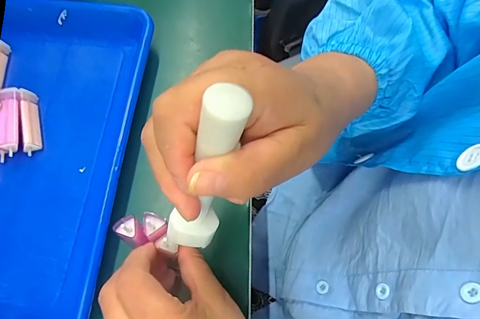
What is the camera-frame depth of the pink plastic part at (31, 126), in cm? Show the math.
Opposite edges: (25, 89), (31, 155)
Real size across the view: about 6.3 cm
Apparent size = sqrt((31 - 25)^2 + (155 - 89)^2) = 66 px
Focal length: about 350 px
Depth = focal length * real size / apparent size = 350 * 6.3 / 66 = 33.4 cm
